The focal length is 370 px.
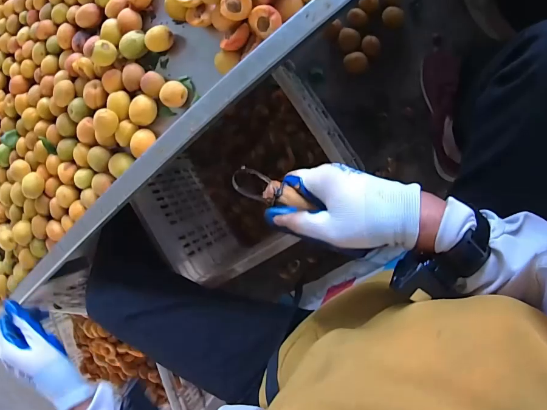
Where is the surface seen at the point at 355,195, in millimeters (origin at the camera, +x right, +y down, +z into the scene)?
(69, -7, 311)

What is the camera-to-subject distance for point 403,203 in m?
0.30

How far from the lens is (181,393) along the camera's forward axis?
0.76m

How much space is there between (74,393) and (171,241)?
15.08 inches

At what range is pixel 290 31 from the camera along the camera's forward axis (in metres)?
0.35

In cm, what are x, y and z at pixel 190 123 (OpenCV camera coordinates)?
(-9.0, -8.8, 39.3)

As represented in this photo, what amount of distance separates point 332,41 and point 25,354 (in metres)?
0.76

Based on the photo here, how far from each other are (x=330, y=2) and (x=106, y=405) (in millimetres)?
484

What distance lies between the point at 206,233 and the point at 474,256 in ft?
1.93

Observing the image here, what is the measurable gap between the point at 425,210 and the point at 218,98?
23.6 centimetres

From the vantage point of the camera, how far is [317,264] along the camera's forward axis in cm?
88.3

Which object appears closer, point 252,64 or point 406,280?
point 406,280

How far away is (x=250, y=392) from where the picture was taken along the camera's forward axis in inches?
19.58

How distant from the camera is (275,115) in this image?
2.503ft

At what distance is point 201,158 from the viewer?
2.822 ft

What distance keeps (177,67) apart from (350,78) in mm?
430

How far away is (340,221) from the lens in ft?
1.02

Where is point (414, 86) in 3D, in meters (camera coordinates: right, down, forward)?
(0.304, -0.243, 0.721)

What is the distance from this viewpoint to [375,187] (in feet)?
1.02
